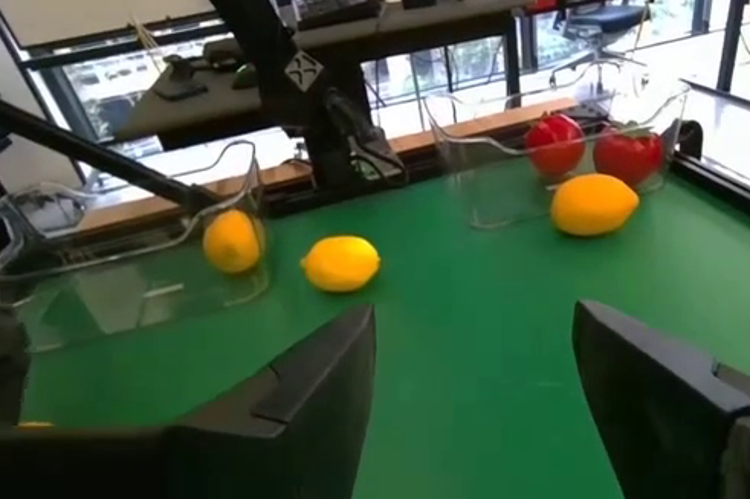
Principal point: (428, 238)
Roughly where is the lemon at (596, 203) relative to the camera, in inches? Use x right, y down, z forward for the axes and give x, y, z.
(5.7, -1.2, 17.8)

